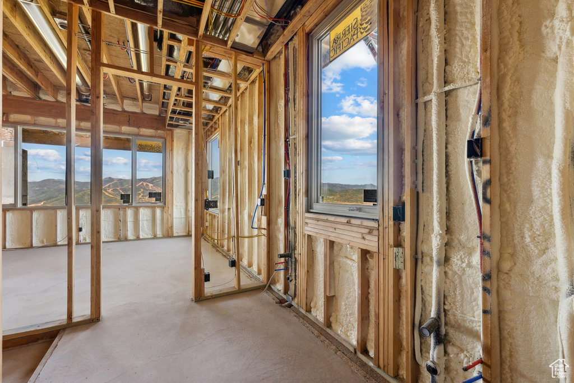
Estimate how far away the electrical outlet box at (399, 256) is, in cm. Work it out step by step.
Opposite edges: (398, 246), (398, 269)
Actual size ≈ 13.5 cm
Apparent size = 269 − 246 = 23 px
Focal length ≈ 250 px
Depth = focal length × actual size / apparent size = 250 × 13.5 / 23 = 146.7 cm
